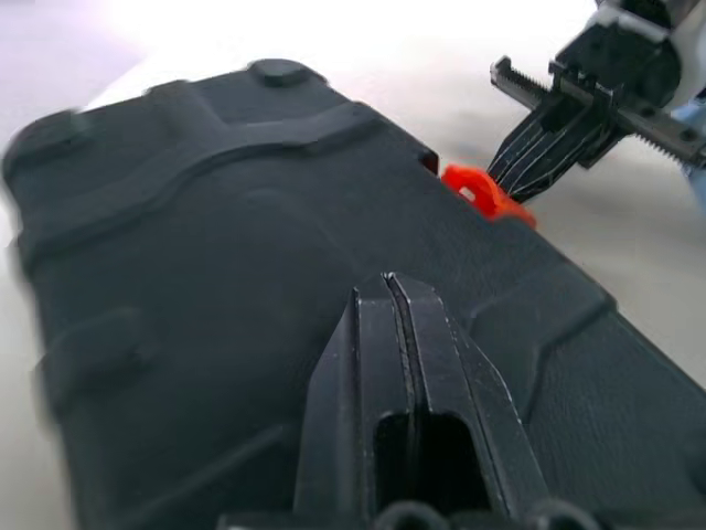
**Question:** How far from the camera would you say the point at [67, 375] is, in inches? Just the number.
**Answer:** 3.9

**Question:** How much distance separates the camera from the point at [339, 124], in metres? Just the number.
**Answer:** 0.166

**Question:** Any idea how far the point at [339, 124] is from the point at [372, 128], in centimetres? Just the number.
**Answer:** 1.3

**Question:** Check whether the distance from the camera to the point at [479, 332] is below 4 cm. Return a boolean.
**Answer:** false

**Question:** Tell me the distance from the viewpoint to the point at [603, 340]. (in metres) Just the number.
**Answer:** 0.106

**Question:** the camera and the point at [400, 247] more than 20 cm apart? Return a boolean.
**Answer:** false

